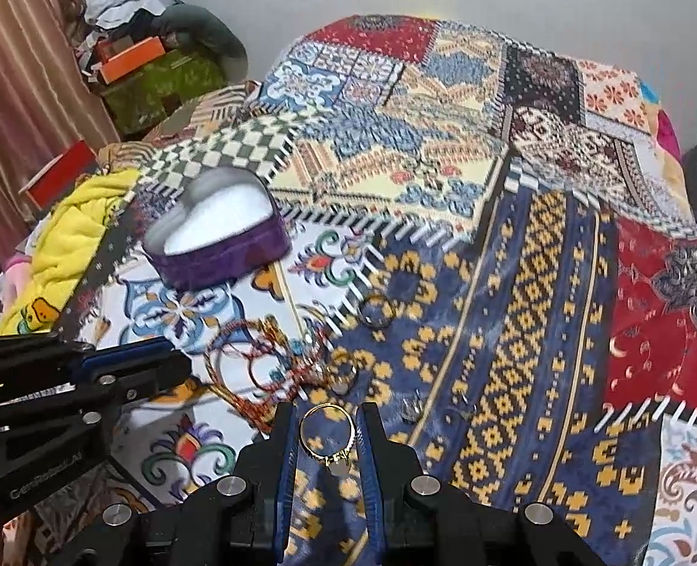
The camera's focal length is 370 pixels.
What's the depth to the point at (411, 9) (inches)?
roughly 44.0 inches
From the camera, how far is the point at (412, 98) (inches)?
roughly 20.4 inches
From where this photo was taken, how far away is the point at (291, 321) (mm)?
roughly 212 millimetres
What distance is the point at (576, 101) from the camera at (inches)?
roughly 18.7 inches
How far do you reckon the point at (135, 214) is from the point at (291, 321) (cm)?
roughly 21.8 centimetres
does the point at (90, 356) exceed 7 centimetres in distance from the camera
yep
